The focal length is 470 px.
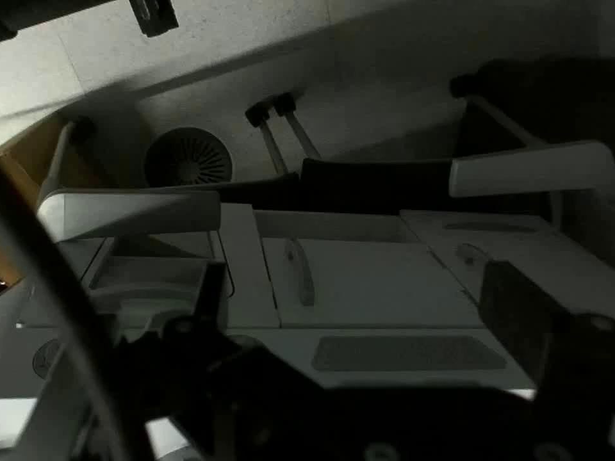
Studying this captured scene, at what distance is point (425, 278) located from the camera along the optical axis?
615 millimetres

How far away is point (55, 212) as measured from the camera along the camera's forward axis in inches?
20.90

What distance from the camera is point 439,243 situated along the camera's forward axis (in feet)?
2.321

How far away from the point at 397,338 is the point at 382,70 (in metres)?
0.868

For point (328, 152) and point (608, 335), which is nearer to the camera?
point (608, 335)

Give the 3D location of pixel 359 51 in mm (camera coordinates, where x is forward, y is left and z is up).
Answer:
(1153, -124, 435)

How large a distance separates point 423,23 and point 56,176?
897mm

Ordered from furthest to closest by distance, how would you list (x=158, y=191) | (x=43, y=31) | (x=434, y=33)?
1. (x=434, y=33)
2. (x=43, y=31)
3. (x=158, y=191)

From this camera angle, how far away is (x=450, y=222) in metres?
0.782

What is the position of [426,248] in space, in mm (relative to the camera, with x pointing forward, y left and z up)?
(697, -171, -26)

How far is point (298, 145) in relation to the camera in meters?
1.215

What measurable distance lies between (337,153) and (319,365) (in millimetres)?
899

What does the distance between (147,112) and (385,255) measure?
75.6 centimetres

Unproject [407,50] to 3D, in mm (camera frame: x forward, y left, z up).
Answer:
(1177, -244, 442)

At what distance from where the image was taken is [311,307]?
1.702ft

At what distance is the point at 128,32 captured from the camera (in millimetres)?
1037

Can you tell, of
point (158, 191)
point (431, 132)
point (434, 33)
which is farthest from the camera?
point (431, 132)

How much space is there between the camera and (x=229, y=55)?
1.099 m

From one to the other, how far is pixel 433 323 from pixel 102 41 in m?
0.950

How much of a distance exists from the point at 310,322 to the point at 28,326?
27.1 cm

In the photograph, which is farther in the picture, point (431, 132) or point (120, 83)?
point (431, 132)

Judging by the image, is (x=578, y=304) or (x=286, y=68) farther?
(x=286, y=68)

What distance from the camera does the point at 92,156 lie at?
1148 millimetres
